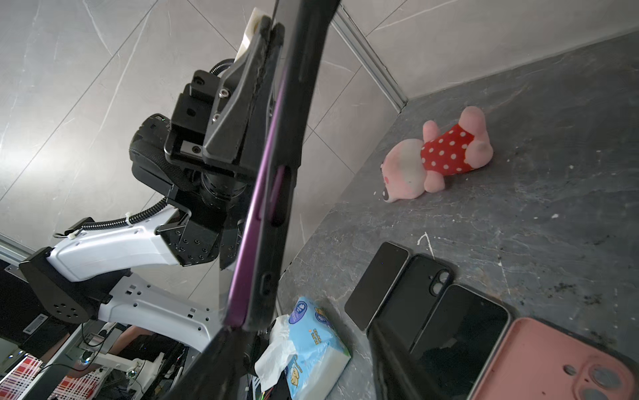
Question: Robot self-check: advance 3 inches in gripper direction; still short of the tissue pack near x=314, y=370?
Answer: Yep

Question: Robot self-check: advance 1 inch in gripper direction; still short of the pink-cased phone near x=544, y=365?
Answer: Yep

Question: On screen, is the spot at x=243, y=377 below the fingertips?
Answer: Yep.

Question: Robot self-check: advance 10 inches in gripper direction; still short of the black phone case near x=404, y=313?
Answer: Nope

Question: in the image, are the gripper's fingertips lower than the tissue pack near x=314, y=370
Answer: Nope.

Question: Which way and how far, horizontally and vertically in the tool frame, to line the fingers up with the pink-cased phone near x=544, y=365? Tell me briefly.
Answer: Shift 8.5 inches right and 5.1 inches down.

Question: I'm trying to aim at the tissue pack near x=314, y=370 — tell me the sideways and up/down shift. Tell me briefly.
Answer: Correction is 0.3 inches right and 10.9 inches down.

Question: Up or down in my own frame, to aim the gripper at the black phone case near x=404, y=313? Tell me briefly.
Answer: You'd move down.

